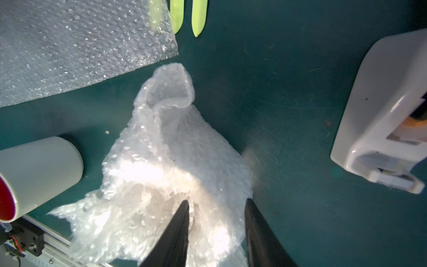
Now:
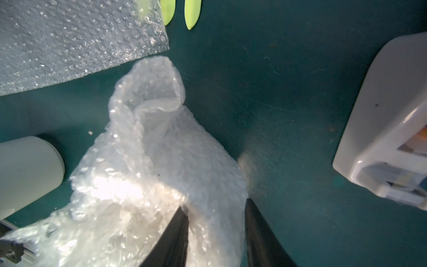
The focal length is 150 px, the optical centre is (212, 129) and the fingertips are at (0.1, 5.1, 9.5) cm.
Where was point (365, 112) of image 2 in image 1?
[358, 106]
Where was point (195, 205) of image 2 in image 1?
[205, 184]
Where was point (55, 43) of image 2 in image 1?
[78, 53]
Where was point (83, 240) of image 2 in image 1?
[113, 214]
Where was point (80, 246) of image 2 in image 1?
[111, 219]
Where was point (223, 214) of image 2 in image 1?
[229, 193]
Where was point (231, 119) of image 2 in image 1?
[235, 116]
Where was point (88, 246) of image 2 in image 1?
[117, 220]
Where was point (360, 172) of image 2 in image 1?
[354, 161]
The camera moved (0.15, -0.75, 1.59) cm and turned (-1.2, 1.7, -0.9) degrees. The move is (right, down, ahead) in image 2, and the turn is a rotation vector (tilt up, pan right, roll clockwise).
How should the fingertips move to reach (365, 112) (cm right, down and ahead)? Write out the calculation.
Match in image 1: (358, 106)
Lens distortion: small
With the camera's turn undone = (358, 106) rotated by (1.2, -1.7, 0.9) degrees = (350, 106)
Parallax in x = 350 − 365 = -15 px
Pixels from centre = 350 − 212 = 138 px
Depth = (focal length × move right − pixels from centre × move ahead) / parallax = (150 × 0.15 − 138 × 1.59) / (-15) = (22.5 − 219.42) / (-15) = -196.92 / (-15) = 13.1 cm
Right of the camera ≈ 13.4 cm
Down from the camera ≈ -1.3 cm
Offset = (right, down, depth) − fingertips = (13.4, -1.3, 13.1) − (0.1, 5.1, 9.5) = (13.3, -6.4, 3.6) cm
Between the fingers? no
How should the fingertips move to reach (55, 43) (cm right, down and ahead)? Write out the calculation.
Match in image 1: (78, 53)
Lens distortion: small, but non-square pixels can throw off triangulation
Estimated depth ≈ 17.9 cm
Right of the camera ≈ -18.9 cm
Down from the camera ≈ -9.5 cm
Offset = (right, down, depth) − fingertips = (-18.9, -9.5, 17.9) − (0.1, 5.1, 9.5) = (-19.0, -14.6, 8.4) cm
Between the fingers? no
